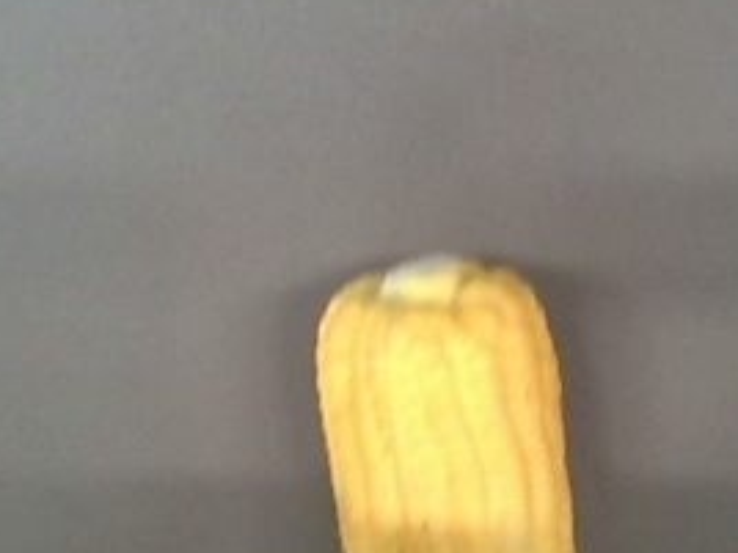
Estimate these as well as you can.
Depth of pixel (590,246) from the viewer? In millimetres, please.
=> 239 mm
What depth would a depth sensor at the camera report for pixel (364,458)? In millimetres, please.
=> 211 mm
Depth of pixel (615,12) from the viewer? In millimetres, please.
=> 230 mm
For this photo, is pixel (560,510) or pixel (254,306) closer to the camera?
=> pixel (560,510)
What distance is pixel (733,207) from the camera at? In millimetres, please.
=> 234 mm
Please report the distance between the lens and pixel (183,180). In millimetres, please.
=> 247 mm
